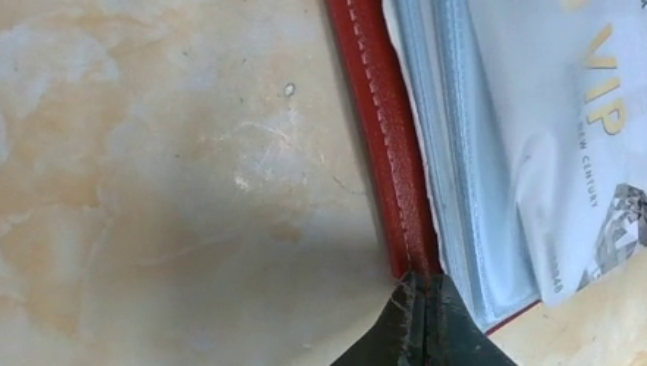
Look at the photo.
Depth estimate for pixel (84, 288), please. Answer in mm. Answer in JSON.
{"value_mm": 121}

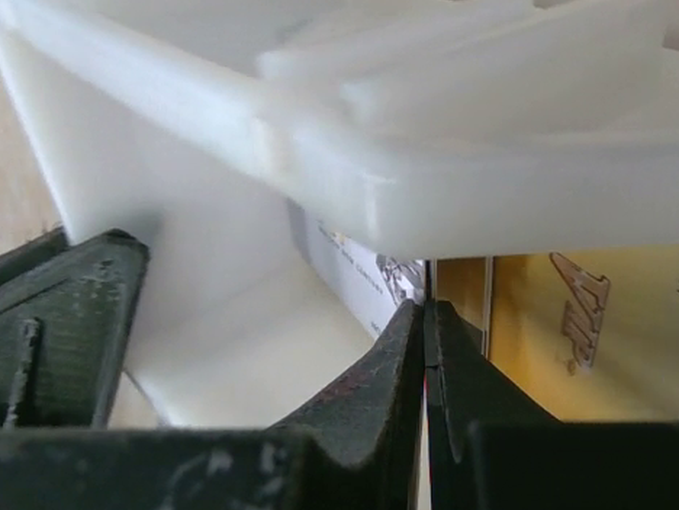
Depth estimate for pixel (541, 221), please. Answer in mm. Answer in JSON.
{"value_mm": 68}

